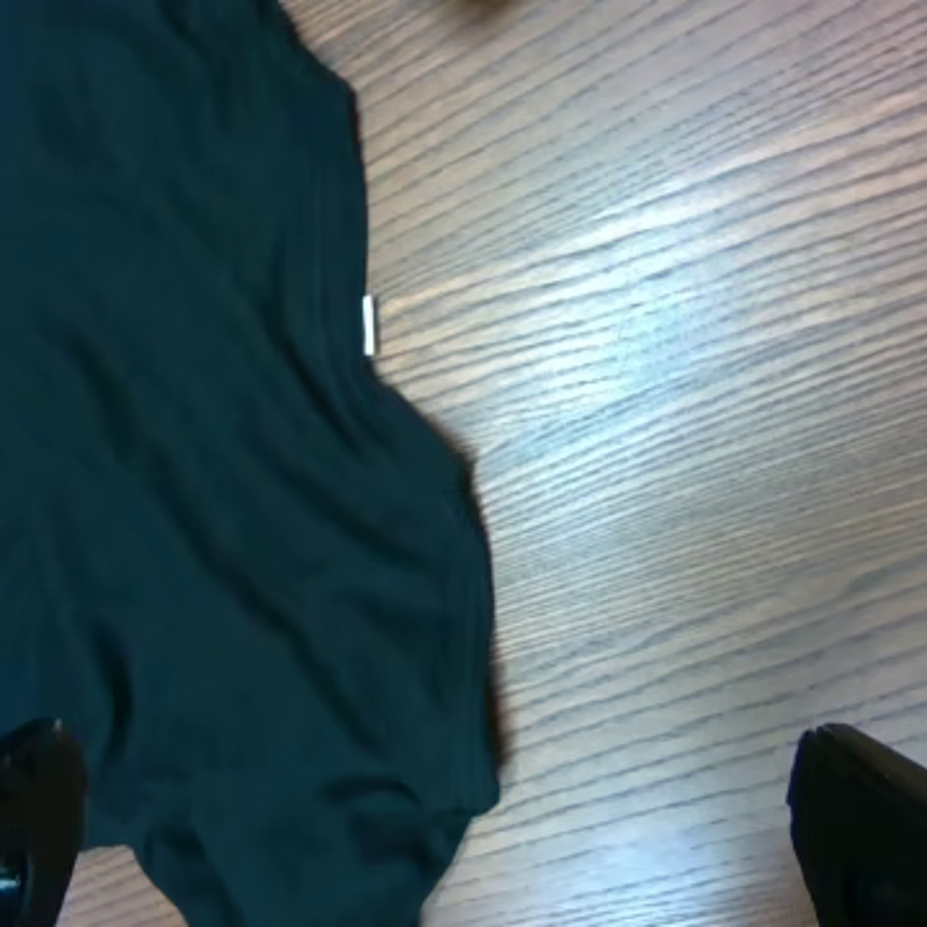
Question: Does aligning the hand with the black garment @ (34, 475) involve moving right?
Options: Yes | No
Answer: No

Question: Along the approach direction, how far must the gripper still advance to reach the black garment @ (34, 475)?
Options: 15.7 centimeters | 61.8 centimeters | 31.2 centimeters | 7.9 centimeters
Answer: 31.2 centimeters

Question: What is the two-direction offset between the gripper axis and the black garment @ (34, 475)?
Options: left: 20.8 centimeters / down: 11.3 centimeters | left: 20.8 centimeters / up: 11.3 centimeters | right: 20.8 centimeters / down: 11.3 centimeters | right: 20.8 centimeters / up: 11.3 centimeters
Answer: left: 20.8 centimeters / down: 11.3 centimeters

